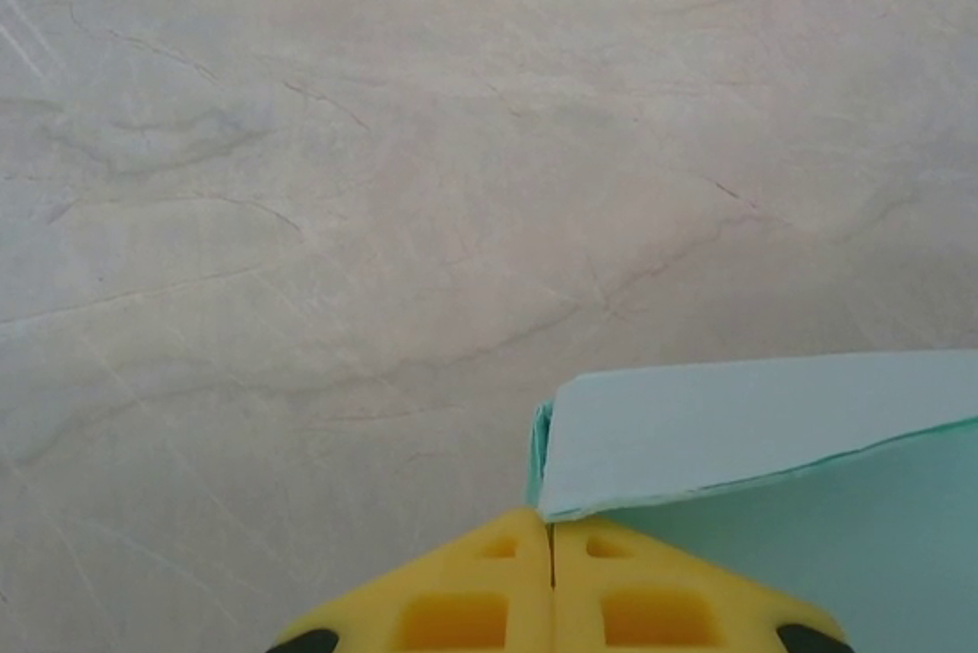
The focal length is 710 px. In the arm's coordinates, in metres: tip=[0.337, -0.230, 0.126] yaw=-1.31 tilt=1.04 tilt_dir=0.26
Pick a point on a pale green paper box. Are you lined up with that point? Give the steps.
Pale green paper box: pixel (882, 483)
Spot straight below the gripper: (553, 651)
Error right in the image ~ 0.060 m
Error up in the image ~ 0.018 m
Image right, in the arm's axes = (cos(yaw), sin(yaw)) = (cos(-1.31), sin(-1.31)) = (0.258, -0.966)
Image up, in the arm's axes = (-sin(yaw), cos(yaw)) = (0.966, 0.258)
Move = error right * image right + error up * image up = 0.060 * (0.258, -0.966) + 0.018 * (0.966, 0.258) = (0.033, -0.053) m
Target = tip + move = (0.337, -0.230) + (0.033, -0.053) = (0.370, -0.283) m
Distance to move = sqrt(0.033**2 + (-0.053)**2) = 0.062 m
Lined up (within 0.02 m)? 0.062 >= 0.02, so no
